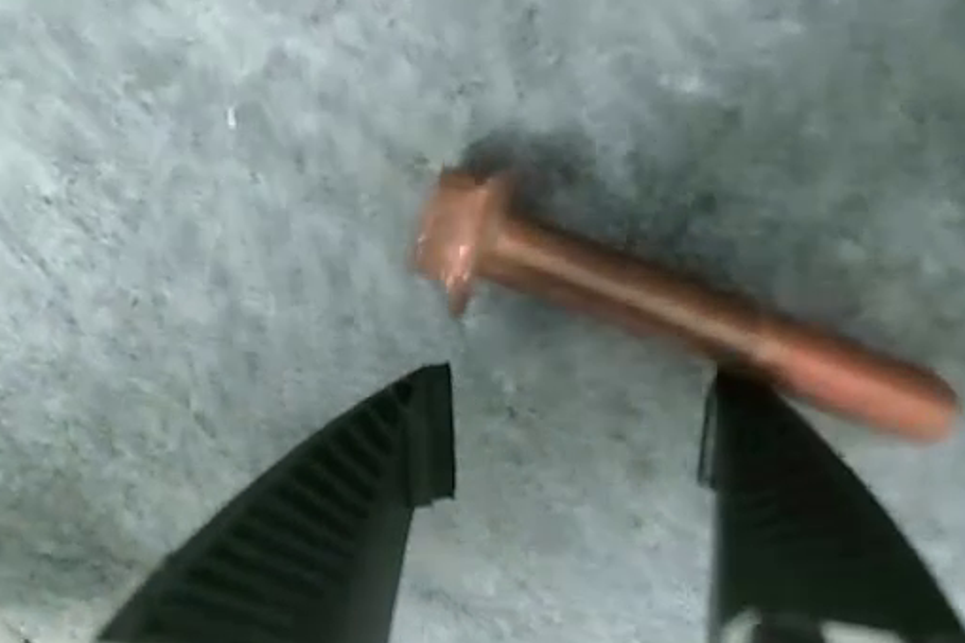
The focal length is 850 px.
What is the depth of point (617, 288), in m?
0.112
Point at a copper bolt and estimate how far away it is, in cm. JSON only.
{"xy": [657, 305], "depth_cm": 11.3}
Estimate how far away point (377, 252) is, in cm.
12.8
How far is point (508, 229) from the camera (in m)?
0.111
